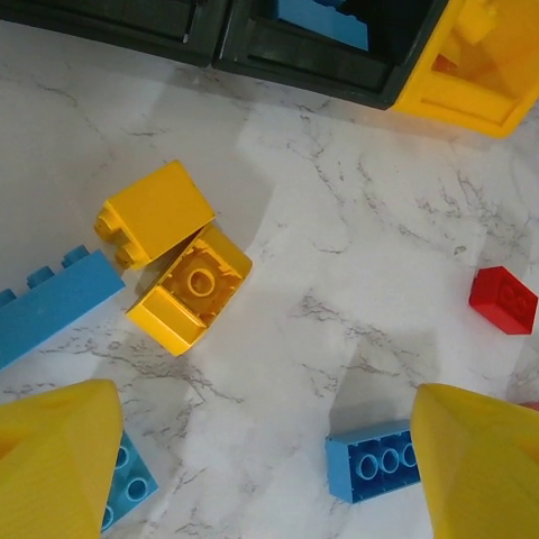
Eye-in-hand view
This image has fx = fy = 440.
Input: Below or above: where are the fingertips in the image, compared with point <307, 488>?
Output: above
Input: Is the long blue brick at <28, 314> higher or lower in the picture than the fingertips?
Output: higher
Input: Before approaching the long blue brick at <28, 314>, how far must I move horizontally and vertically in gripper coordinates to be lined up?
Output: 8.9 cm left and 2.2 cm down
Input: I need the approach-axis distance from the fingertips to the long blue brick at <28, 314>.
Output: 6.2 cm
